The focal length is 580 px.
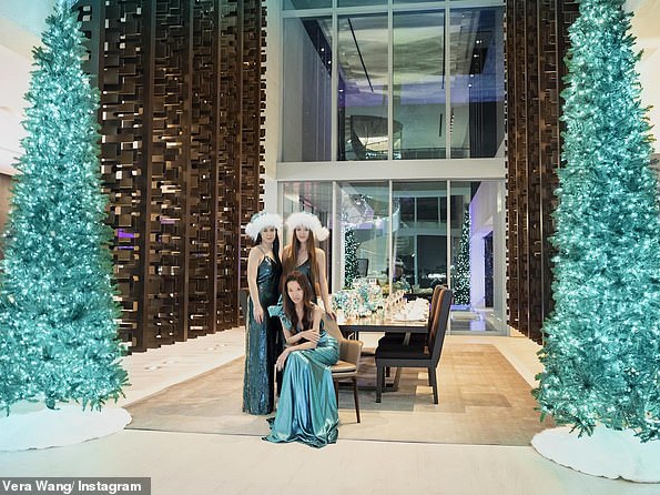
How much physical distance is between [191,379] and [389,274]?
5.61m

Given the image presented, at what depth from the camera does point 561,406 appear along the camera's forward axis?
10.7 feet

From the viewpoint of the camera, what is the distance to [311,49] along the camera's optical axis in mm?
11589

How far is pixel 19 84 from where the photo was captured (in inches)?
286

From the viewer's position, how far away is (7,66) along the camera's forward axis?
652 centimetres

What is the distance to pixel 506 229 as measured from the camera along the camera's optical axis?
33.2 ft

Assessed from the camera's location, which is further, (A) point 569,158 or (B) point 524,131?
(B) point 524,131

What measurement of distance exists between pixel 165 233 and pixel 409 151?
5.14 m

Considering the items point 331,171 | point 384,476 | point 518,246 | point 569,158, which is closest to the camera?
point 384,476

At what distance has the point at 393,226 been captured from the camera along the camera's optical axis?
423 inches

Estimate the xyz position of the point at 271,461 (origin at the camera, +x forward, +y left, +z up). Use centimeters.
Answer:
(322, 32, -117)

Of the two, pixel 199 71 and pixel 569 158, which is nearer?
pixel 569 158

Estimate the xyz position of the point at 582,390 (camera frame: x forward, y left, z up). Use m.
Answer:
(3.21, -1.39, -0.78)

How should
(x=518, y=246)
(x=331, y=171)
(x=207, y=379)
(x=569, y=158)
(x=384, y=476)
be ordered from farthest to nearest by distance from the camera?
(x=331, y=171) → (x=518, y=246) → (x=207, y=379) → (x=569, y=158) → (x=384, y=476)

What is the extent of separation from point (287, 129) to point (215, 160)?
3.18m

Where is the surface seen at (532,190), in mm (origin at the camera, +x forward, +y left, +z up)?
(7762, -2704, 761)

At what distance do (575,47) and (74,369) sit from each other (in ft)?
12.1

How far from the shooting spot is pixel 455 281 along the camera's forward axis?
10504 mm

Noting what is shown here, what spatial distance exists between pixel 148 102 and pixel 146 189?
0.95 metres

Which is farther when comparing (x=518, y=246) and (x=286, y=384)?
(x=518, y=246)

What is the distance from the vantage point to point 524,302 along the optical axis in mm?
8094

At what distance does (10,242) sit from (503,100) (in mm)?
9038

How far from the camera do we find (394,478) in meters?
2.94
